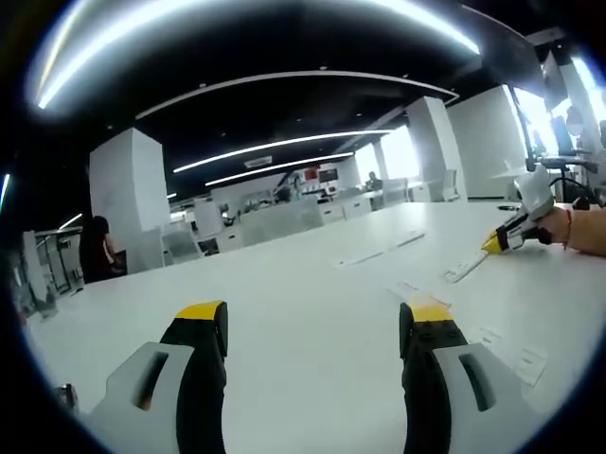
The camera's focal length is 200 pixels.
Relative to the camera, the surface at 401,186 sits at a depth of 272 centimeters.
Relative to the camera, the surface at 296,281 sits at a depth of 44 centimeters.
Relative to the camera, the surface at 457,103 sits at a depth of 321 centimeters.
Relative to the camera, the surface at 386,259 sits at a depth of 43 centimeters.
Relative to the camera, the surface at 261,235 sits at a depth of 123 centimeters.
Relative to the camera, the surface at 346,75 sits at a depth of 236 centimeters.
